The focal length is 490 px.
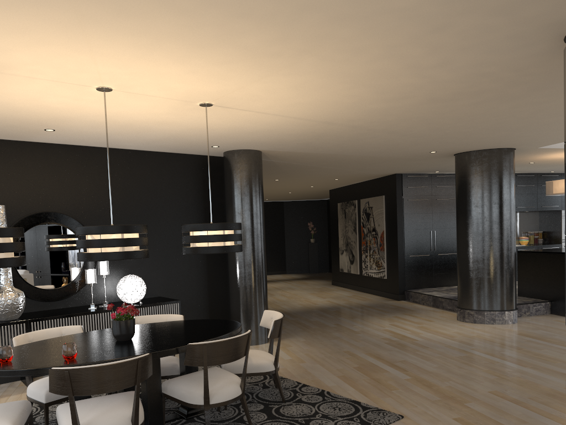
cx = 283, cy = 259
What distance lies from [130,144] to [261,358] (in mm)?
3302

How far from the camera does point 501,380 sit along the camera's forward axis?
4.93 metres

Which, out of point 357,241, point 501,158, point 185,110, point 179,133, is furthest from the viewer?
point 357,241

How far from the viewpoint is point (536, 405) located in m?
4.21

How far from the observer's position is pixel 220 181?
726 centimetres

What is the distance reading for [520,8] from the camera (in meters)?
2.65

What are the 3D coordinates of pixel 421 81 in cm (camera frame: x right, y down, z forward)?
(110, -142, 389)

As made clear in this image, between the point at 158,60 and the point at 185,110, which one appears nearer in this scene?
the point at 158,60

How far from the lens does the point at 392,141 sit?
659 cm

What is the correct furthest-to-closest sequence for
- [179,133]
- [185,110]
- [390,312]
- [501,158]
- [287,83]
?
[390,312], [501,158], [179,133], [185,110], [287,83]

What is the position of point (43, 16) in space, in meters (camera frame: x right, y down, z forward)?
(-1.24, -1.25, 2.52)

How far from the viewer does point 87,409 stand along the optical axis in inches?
129

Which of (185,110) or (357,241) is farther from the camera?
(357,241)

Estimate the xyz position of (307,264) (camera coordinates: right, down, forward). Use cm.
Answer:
(91, 19, 1840)

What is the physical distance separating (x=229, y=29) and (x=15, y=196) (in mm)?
3941

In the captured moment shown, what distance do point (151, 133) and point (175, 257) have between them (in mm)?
1928

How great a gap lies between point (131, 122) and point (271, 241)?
43.8 feet

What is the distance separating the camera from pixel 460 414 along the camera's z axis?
4.08m

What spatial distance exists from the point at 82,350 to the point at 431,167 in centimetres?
795

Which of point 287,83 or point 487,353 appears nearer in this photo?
point 287,83

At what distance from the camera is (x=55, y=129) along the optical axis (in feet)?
16.6

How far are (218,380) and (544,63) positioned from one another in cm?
341

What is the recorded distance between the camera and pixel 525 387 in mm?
4686
